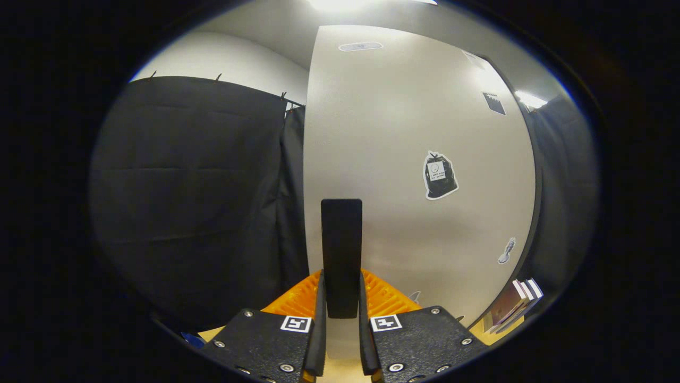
the dark upright handle @ x=341, y=250 depth from viewpoint: 129 mm
nearer to lens (the spot at pixel x=234, y=305 / the spot at pixel x=374, y=68): The spot at pixel x=374, y=68
real distance the dark upright handle @ x=341, y=250 to the spot at pixel x=339, y=279: 31 mm
the spot at pixel x=266, y=172 z distance from camera: 991 mm
